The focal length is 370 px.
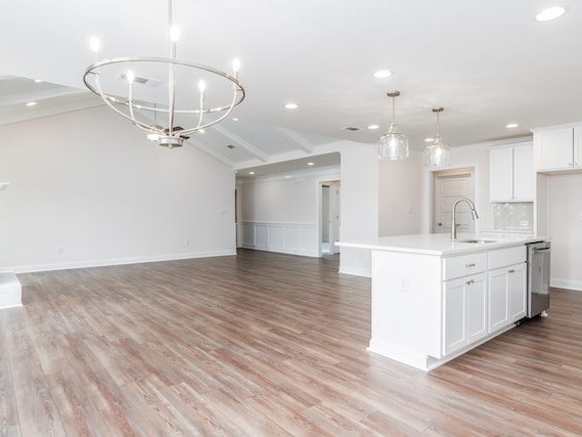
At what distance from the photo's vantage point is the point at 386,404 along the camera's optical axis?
7.40ft

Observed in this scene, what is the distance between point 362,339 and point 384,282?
680 millimetres

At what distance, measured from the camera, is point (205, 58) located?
2.95 m

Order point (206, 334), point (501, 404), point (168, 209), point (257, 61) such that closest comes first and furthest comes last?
point (501, 404) → point (257, 61) → point (206, 334) → point (168, 209)

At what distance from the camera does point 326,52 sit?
282 cm

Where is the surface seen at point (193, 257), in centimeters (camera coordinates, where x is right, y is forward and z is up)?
(-250, 954, -100)

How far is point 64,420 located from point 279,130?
589cm

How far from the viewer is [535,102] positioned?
13.4 feet

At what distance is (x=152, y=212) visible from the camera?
29.1 feet

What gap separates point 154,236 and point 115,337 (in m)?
5.66

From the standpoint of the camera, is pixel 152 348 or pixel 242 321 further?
pixel 242 321

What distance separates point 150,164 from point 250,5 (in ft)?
24.0

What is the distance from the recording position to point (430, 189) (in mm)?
7150

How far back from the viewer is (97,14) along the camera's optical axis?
2324mm

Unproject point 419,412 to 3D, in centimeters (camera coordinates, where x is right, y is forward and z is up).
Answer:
(76, 216, -115)

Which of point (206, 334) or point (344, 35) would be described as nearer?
point (344, 35)

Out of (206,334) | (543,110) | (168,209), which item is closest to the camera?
(206,334)

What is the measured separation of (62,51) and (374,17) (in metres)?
2.35

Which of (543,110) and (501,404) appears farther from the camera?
(543,110)

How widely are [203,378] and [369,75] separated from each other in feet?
9.29

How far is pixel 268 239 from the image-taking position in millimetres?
11358

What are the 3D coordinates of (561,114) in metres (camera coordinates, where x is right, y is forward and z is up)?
(3.37, 4.54, 1.30)

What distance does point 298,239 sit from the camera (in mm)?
10303
